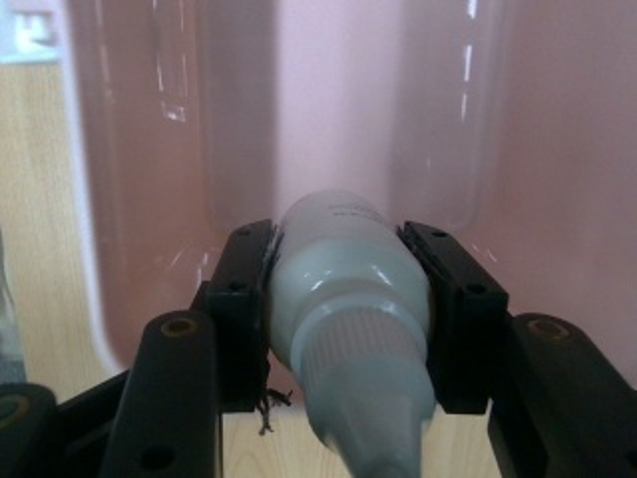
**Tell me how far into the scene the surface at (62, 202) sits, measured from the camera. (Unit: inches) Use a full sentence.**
The camera is separated from the surface at (62, 202) by 8.4 in.

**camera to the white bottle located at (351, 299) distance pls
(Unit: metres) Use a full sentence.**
In camera coordinates, the white bottle located at (351, 299) has a depth of 0.073 m.

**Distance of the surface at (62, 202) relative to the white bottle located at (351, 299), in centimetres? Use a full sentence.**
The white bottle located at (351, 299) and the surface at (62, 202) are 19.8 cm apart.

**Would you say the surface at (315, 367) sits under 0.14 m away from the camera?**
yes

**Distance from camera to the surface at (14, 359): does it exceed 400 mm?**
no

